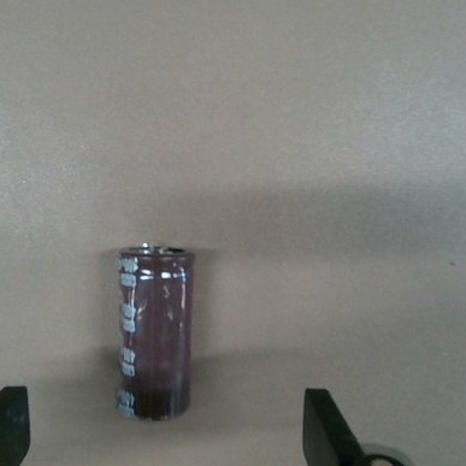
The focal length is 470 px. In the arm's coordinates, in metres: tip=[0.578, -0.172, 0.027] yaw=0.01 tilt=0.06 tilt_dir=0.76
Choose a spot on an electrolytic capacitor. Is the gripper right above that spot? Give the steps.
Electrolytic capacitor: at (157, 332)
Spot straight below the gripper: (166, 408)
Gap right in the image ≈ -0.003 m
Gap up in the image ≈ 0.029 m
Image right, in the arm's axes = (cos(yaw), sin(yaw)) = (cos(0.01), sin(0.01)) = (1.000, 0.010)
Image up, in the arm's axes = (-sin(yaw), cos(yaw)) = (-0.010, 1.000)
Move = gap right × image right + gap up × image up = -0.003 × (1.000, 0.010) + 0.029 × (-0.010, 1.000) = (-0.003, 0.029) m
New position = tip + move = (0.578, -0.172) + (-0.003, 0.029) = (0.575, -0.143) m
Distance to move = √((-0.003)² + 0.029²) = 0.029 m
Lined up (within 0.02 m)? 0.029 ≥ 0.02, so no
